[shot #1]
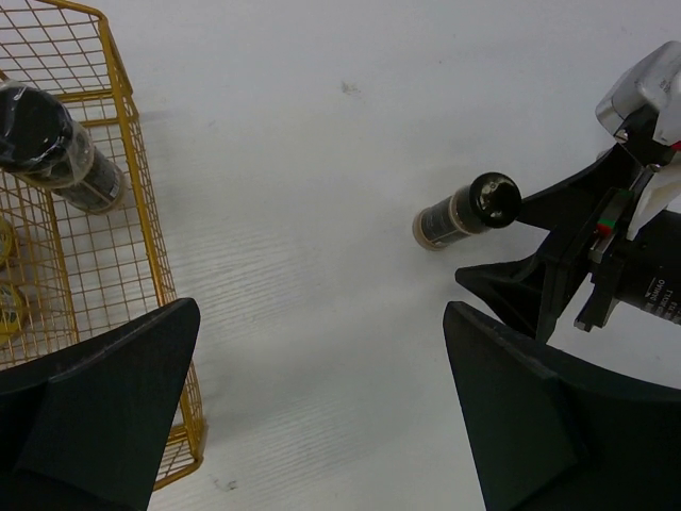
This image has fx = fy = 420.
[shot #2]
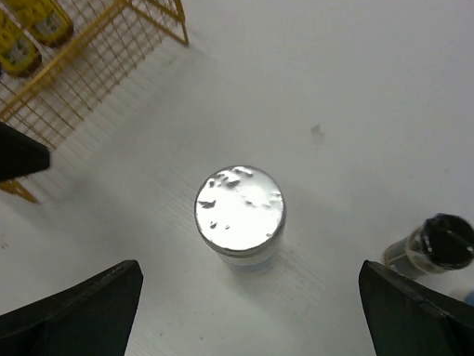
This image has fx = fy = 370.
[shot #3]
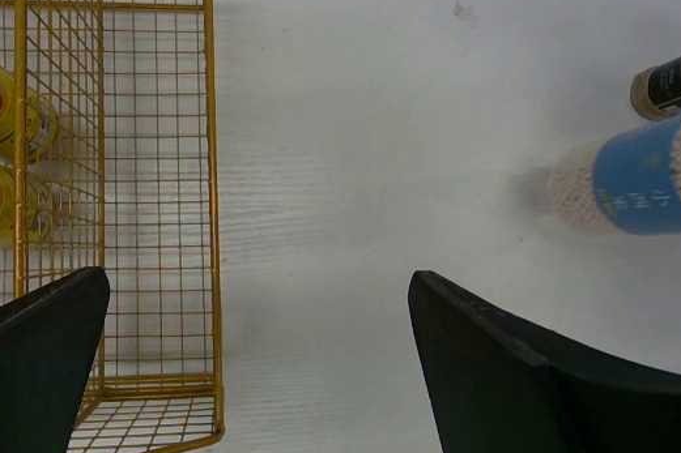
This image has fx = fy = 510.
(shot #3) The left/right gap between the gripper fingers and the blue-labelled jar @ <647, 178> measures 7.4 in right.
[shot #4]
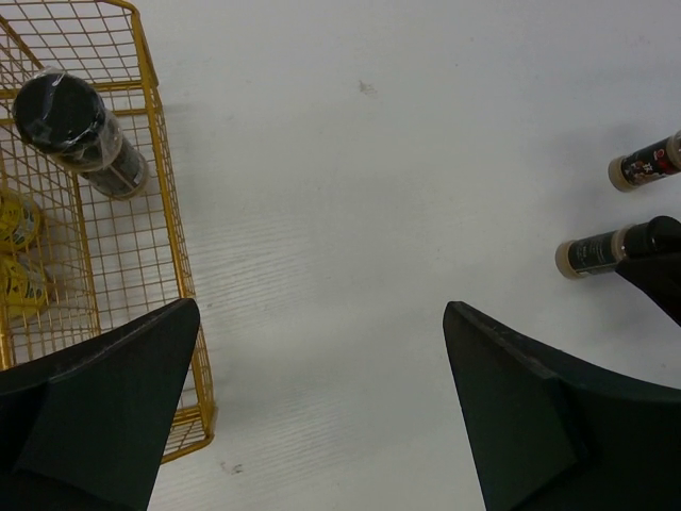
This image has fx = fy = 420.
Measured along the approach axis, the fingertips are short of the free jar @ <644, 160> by 10.4 in.
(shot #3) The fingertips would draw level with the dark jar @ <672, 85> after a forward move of 8.5 in.
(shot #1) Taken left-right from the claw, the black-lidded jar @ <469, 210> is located 3.8 in right.
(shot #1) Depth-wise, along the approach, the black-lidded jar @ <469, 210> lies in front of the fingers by 5.2 in.
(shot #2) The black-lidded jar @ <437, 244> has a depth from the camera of 10.7 in.
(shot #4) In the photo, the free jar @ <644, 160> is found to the right of the gripper.
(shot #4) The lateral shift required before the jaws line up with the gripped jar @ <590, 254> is 9.4 in right.
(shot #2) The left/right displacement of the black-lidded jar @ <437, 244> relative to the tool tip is 5.5 in right.
